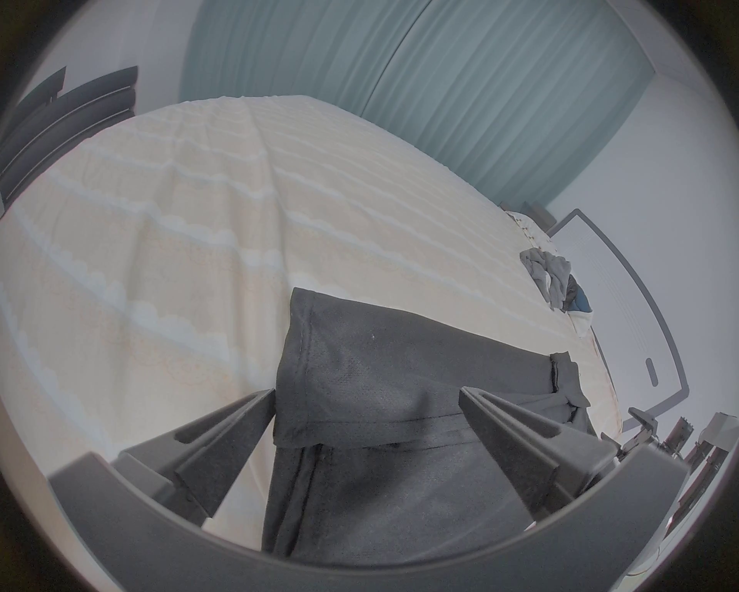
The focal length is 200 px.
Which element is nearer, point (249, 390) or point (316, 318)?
point (249, 390)

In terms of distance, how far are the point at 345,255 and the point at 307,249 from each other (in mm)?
37

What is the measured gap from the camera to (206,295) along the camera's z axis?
0.109 metres

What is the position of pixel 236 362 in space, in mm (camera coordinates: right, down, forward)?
(-76, 38, 99)

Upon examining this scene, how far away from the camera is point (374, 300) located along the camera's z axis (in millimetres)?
175

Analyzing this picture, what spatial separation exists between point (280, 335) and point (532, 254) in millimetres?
761

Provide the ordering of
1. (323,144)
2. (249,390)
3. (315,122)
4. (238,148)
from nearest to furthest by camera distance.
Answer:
(249,390) < (238,148) < (323,144) < (315,122)

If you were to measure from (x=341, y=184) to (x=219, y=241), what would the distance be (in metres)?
0.198

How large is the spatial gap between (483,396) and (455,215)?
17.98 inches

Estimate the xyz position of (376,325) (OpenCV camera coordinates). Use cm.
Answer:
(0.6, 2.0, 13.8)

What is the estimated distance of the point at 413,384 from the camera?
12.6 centimetres

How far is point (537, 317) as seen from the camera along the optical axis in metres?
0.359

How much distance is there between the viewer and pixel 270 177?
0.636 ft

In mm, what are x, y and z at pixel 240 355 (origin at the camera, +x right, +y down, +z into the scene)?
(-75, 35, 102)

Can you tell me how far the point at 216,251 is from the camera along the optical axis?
128 millimetres

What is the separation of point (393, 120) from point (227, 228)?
4.798 ft

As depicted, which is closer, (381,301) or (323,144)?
(381,301)

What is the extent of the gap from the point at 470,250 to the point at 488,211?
0.620 m

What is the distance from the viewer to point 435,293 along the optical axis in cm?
22.1

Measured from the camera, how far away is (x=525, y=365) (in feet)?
0.704

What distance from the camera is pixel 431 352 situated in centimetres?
15.1

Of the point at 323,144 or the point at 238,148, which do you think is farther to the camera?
the point at 323,144

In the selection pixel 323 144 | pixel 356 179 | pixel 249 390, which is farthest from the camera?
pixel 323 144
